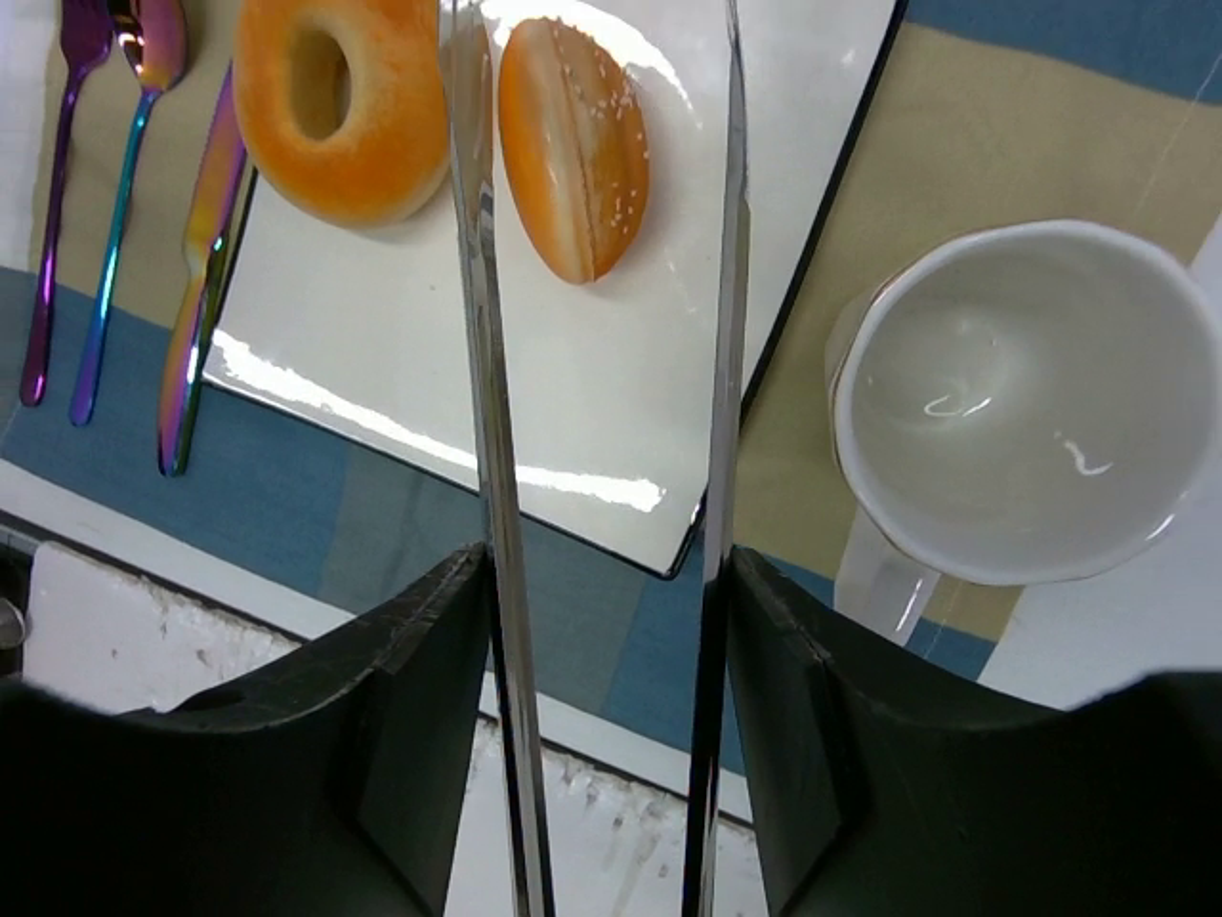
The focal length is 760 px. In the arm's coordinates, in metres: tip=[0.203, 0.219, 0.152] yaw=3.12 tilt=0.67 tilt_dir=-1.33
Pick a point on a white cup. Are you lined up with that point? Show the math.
White cup: at (1024, 386)
Going straight down, the gripper lands at: (688, 433)
Offset right in the image ≈ 0.118 m
Offset up in the image ≈ 0.019 m
Image right, in the arm's axes = (cos(yaw), sin(yaw)) = (cos(3.12), sin(3.12)) = (-1.000, 0.022)
Image up, in the arm's axes = (-sin(yaw), cos(yaw)) = (-0.022, -1.000)
Move = offset right * image right + offset up * image up = 0.118 * (-1.000, 0.022) + 0.019 * (-0.022, -1.000) = (-0.118, -0.016) m
New position = tip + move = (0.203, 0.219) + (-0.118, -0.016) = (0.085, 0.203) m
Distance to move = sqrt((-0.118)^2 + (-0.016)^2) = 0.119 m
Lined up (within 0.02 m)? 0.119 >= 0.02, so no
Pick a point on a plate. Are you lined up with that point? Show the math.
Plate: at (340, 333)
Going straight down, the gripper lands at: (688, 433)
Offset right in the image ≈ -0.142 m
Offset up in the image ≈ 0.038 m
Image right, in the arm's axes = (cos(yaw), sin(yaw)) = (cos(3.12), sin(3.12)) = (-1.000, 0.022)
Image up, in the arm's axes = (-sin(yaw), cos(yaw)) = (-0.022, -1.000)
Move = offset right * image right + offset up * image up = -0.142 * (-1.000, 0.022) + 0.038 * (-0.022, -1.000) = (0.141, -0.041) m
New position = tip + move = (0.203, 0.219) + (0.141, -0.041) = (0.344, 0.178) m
Distance to move = sqrt(0.141^2 + (-0.041)^2) = 0.147 m
Lined up (within 0.02 m)? 0.147 >= 0.02, so no
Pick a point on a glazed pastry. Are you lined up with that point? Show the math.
Glazed pastry: at (358, 167)
Going straight down, the gripper lands at: (688, 433)
Offset right in the image ≈ -0.110 m
Offset up in the image ≈ 0.096 m
Image right, in the arm's axes = (cos(yaw), sin(yaw)) = (cos(3.12), sin(3.12)) = (-1.000, 0.022)
Image up, in the arm's axes = (-sin(yaw), cos(yaw)) = (-0.022, -1.000)
Move = offset right * image right + offset up * image up = -0.110 * (-1.000, 0.022) + 0.096 * (-0.022, -1.000) = (0.108, -0.098) m
New position = tip + move = (0.203, 0.219) + (0.108, -0.098) = (0.311, 0.121) m
Distance to move = sqrt(0.108^2 + (-0.098)^2) = 0.146 m
Lined up (within 0.02 m)? 0.146 >= 0.02, so no
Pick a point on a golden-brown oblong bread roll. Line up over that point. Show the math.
Golden-brown oblong bread roll: at (575, 144)
Going straight down, the gripper lands at: (688, 433)
Offset right in the image ≈ -0.030 m
Offset up in the image ≈ 0.097 m
Image right, in the arm's axes = (cos(yaw), sin(yaw)) = (cos(3.12), sin(3.12)) = (-1.000, 0.022)
Image up, in the arm's axes = (-sin(yaw), cos(yaw)) = (-0.022, -1.000)
Move = offset right * image right + offset up * image up = -0.030 * (-1.000, 0.022) + 0.097 * (-0.022, -1.000) = (0.028, -0.098) m
New position = tip + move = (0.203, 0.219) + (0.028, -0.098) = (0.231, 0.121) m
Distance to move = sqrt(0.028^2 + (-0.098)^2) = 0.102 m
Already lined up (within 0.02 m)? 0.102 >= 0.02, so no
